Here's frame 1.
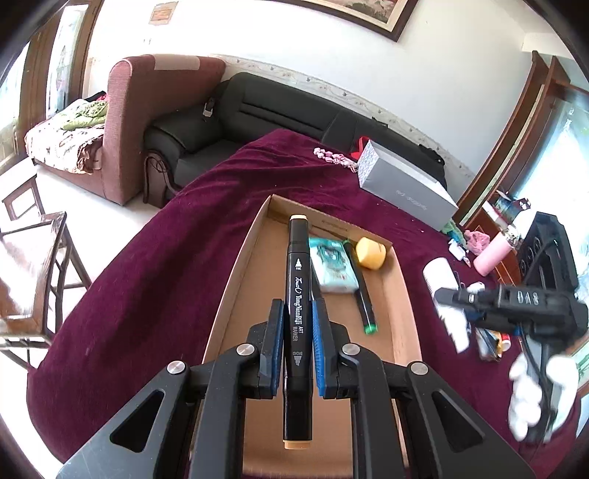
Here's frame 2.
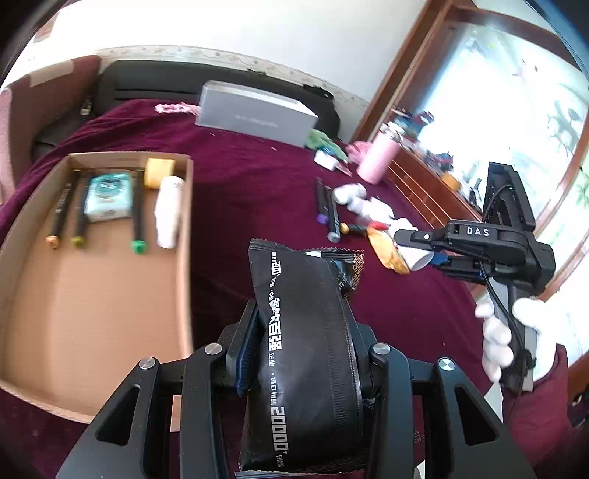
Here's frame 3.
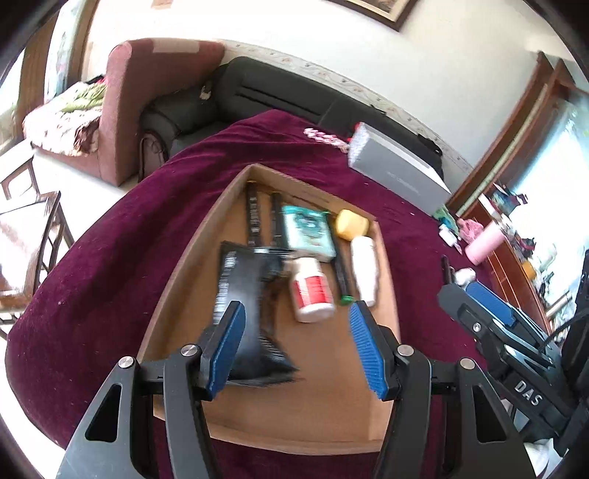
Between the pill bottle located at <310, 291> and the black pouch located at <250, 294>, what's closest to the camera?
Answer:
black pouch
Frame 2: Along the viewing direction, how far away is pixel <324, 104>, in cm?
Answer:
139.2
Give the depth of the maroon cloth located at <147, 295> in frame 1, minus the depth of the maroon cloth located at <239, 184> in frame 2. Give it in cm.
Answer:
-16.1
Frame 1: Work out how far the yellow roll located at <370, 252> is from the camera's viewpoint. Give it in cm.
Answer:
29.1
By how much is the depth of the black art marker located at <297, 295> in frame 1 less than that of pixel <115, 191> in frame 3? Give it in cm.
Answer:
89.9
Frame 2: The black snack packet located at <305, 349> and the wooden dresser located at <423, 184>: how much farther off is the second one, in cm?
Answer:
93.3
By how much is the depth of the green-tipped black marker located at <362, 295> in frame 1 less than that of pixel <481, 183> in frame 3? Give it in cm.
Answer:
102.4
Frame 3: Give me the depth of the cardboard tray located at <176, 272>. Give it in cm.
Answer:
14.4
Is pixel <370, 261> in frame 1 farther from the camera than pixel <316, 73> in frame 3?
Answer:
No
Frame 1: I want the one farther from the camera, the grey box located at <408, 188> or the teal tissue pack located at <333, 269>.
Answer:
grey box
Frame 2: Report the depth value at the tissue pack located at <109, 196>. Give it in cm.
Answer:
17.8
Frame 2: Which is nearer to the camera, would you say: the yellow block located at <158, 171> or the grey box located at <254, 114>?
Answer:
yellow block
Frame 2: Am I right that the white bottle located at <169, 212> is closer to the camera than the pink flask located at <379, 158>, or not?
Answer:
Yes
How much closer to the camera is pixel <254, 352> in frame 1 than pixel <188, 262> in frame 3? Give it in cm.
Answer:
8.4
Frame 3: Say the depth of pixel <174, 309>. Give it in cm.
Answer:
14.6
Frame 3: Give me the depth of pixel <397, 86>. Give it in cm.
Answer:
121.0
